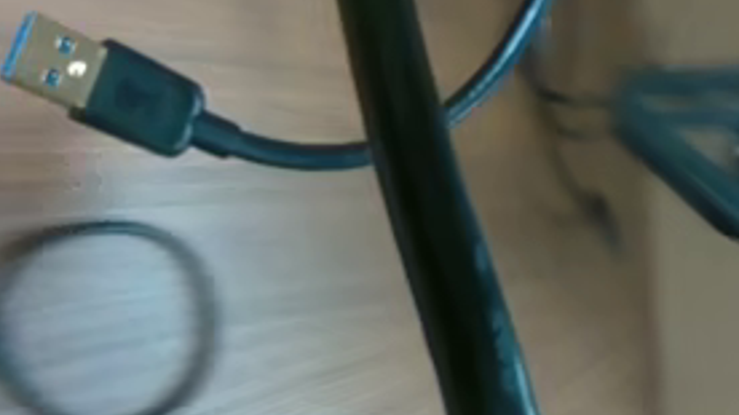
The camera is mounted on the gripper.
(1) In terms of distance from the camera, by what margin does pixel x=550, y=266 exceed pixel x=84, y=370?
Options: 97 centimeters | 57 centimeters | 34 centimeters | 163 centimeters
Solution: 34 centimeters
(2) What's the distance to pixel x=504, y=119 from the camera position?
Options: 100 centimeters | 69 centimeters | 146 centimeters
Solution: 69 centimeters
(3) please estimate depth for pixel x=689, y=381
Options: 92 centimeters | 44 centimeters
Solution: 92 centimeters
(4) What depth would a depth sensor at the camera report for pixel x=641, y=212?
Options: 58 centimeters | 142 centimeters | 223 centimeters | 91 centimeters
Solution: 91 centimeters
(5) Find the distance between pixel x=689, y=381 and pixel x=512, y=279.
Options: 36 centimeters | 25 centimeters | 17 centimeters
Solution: 36 centimeters
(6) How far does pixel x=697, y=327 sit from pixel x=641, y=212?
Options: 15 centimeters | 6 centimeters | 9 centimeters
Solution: 15 centimeters
